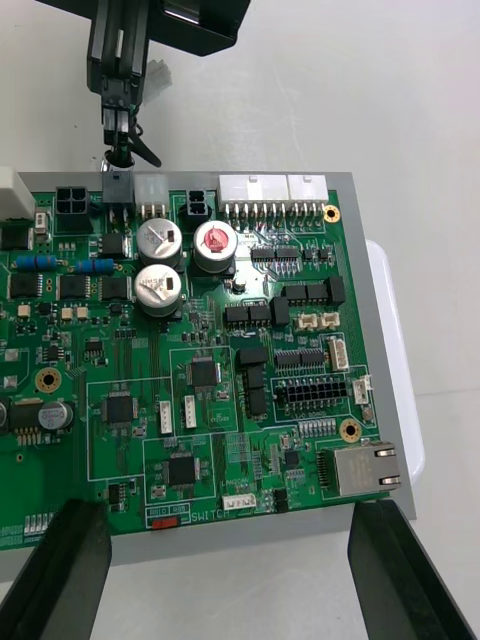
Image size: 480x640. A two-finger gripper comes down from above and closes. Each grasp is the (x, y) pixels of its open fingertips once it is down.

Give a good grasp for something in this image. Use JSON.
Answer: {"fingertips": [[160, 204], [160, 349]]}

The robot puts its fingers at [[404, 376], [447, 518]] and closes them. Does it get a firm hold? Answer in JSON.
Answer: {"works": false, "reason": "misses"}

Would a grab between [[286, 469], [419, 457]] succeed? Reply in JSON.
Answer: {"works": true}

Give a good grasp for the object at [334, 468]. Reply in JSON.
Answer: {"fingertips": [[345, 416], [365, 518]]}

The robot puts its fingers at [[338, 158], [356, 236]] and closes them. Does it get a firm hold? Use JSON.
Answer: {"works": false, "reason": "misses"}

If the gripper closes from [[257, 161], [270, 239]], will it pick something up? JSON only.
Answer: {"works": true}

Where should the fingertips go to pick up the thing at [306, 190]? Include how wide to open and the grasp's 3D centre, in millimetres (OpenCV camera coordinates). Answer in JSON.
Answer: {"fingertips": [[264, 160], [279, 240]], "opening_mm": 42, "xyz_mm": [17, -56, 181]}

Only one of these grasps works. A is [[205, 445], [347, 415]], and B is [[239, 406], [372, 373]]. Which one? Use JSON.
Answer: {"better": "B", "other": "slips"}

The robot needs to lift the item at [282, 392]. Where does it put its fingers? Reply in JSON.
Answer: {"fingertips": [[257, 403], [358, 381]]}

